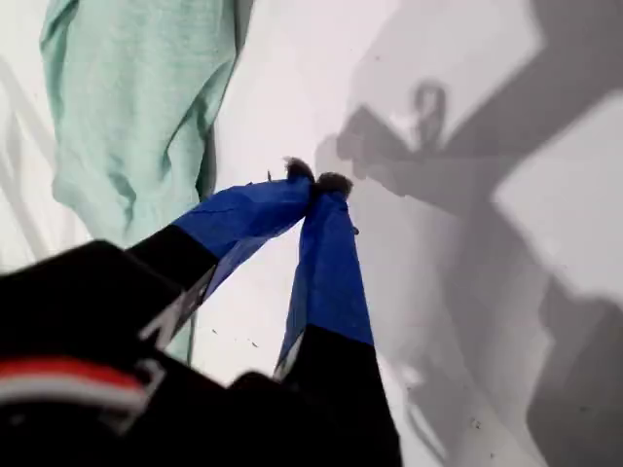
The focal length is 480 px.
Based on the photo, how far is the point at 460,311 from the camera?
6.58 inches

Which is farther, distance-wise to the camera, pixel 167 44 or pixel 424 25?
pixel 167 44

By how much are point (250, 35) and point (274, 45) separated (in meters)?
0.01

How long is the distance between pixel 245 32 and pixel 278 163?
58mm

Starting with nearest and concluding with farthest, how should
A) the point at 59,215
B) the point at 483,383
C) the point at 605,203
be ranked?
the point at 605,203
the point at 483,383
the point at 59,215

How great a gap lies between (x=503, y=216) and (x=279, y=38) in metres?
0.11

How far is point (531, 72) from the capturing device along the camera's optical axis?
0.444 feet

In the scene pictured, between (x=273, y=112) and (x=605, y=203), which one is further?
(x=273, y=112)

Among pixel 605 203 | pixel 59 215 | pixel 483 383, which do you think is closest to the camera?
pixel 605 203

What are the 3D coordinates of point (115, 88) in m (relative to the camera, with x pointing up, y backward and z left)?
(0.069, -0.227, 0.091)

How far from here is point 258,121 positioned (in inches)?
8.44

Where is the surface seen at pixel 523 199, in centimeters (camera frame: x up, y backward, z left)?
(1.0, -14.4, -6.5)

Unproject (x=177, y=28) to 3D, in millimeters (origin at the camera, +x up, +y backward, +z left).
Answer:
(83, -195, 53)

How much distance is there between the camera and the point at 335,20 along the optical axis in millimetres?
175

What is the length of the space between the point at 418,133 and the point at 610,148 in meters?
0.06

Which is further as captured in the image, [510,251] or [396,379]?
[396,379]

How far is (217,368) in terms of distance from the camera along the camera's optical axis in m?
0.29

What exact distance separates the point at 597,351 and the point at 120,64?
21.6cm

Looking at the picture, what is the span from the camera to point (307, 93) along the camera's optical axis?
19.2 cm

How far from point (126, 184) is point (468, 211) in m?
0.20

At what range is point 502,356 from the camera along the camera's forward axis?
16.0cm

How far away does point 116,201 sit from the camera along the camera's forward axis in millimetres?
288

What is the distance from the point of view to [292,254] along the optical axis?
0.717 feet
